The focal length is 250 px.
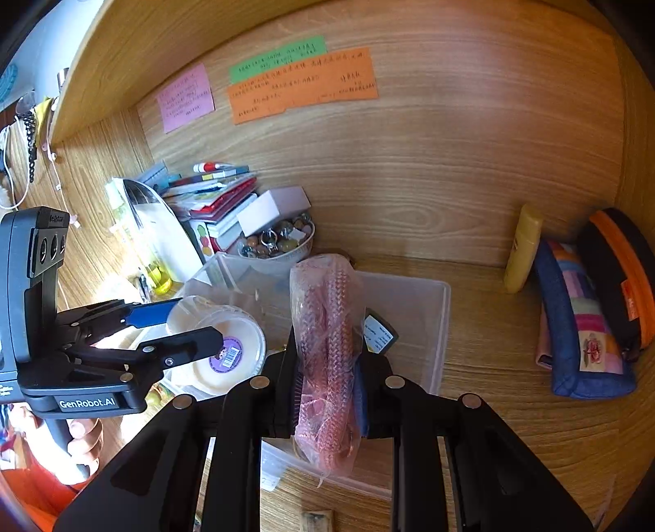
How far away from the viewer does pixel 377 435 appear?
0.065m

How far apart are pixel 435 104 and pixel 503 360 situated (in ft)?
0.867

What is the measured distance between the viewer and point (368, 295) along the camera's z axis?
221 mm

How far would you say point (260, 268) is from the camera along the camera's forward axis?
0.860ft

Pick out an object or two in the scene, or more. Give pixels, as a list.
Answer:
- crinkled clear bag [325,348]

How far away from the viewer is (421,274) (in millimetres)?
304

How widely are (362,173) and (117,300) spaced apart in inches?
11.70

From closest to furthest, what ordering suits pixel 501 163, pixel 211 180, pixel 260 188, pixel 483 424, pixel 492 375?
pixel 483 424 < pixel 492 375 < pixel 501 163 < pixel 211 180 < pixel 260 188

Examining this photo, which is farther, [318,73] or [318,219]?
[318,219]

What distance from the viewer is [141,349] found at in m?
0.103

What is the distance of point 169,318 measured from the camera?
0.167m

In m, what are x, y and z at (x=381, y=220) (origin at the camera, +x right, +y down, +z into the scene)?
(0.075, -0.067, 0.318)

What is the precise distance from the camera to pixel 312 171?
0.314 metres

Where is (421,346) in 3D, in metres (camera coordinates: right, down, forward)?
(0.093, 0.071, 0.222)

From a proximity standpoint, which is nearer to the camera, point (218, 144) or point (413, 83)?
point (413, 83)

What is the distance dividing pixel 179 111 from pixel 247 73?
0.164 metres

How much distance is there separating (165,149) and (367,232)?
41.7 cm

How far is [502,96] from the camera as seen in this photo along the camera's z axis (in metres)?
0.159
